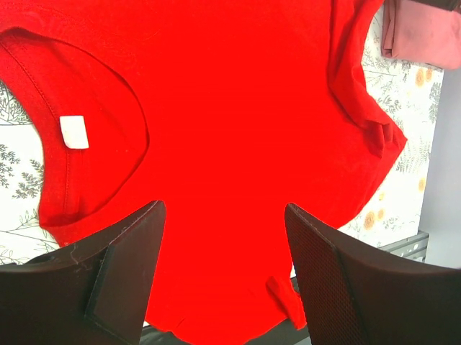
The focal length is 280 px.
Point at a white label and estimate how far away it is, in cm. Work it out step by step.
Location: (73, 127)
Edges: (71, 116), (77, 149)
Apparent size = sqrt((77 - 71)^2 + (149 - 116)^2) = 34 px
Physical size: about 2.6 cm
Depth = focal length * physical size / apparent size = 280 * 2.6 / 34 = 21.4 cm
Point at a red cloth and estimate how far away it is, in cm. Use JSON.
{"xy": [229, 111], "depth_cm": 31.3}
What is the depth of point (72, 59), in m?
0.224
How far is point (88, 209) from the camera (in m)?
0.243
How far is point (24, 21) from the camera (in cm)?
20.1
